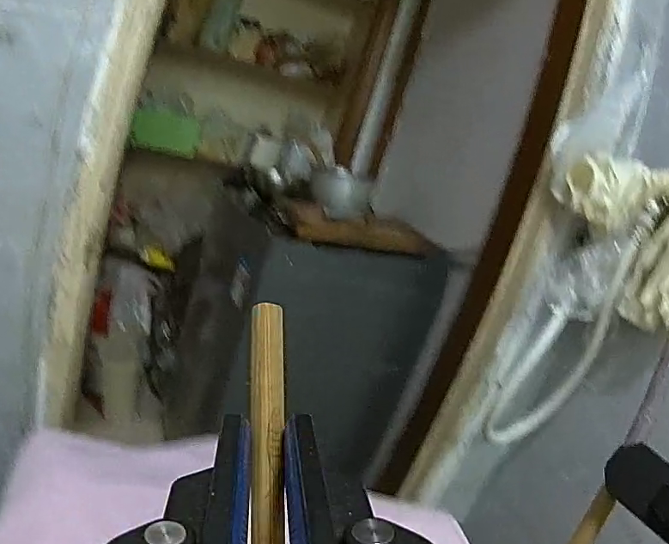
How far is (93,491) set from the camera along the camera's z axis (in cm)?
40.1

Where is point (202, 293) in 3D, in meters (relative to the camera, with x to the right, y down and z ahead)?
(-0.382, 0.062, 1.497)

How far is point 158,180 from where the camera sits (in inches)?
74.94

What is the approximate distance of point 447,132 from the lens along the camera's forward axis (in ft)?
4.942

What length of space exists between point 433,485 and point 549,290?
47.0 cm

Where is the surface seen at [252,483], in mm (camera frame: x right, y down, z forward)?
(-18, 49, 116)

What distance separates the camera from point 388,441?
54.40 inches

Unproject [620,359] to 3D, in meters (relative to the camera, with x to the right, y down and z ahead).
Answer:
(0.490, 0.140, 0.795)

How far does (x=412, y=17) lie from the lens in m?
1.804

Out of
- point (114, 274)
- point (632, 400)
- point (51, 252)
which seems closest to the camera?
point (51, 252)

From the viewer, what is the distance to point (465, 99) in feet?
4.749

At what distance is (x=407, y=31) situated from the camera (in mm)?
1815

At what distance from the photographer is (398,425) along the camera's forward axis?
1369mm

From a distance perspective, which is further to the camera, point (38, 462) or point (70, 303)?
point (70, 303)

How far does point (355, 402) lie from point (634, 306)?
2.585ft

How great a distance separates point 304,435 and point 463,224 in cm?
130.1

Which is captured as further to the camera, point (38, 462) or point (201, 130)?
point (201, 130)

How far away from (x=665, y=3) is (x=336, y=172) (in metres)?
0.974

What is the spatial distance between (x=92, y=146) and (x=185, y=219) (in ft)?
4.567

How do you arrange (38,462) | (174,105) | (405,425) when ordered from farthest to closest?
(174,105)
(405,425)
(38,462)

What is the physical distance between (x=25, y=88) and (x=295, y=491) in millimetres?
630

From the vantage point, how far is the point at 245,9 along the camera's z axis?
181.8 cm

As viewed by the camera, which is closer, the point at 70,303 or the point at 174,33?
the point at 70,303
